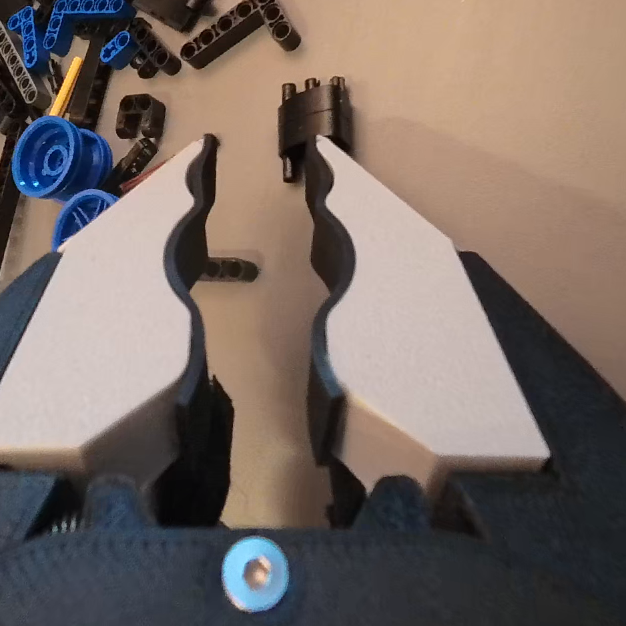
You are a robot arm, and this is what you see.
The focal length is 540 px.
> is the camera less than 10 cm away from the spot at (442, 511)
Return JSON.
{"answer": true}
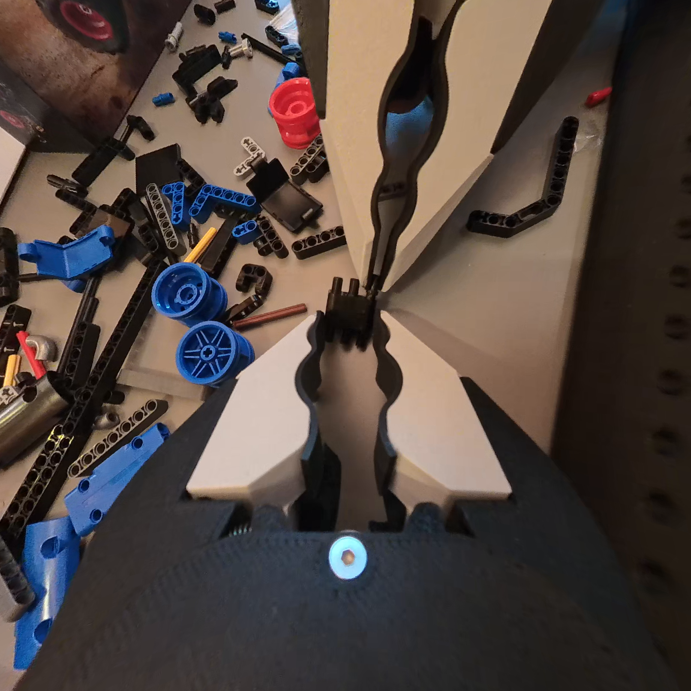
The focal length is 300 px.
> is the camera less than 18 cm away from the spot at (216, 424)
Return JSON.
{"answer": true}
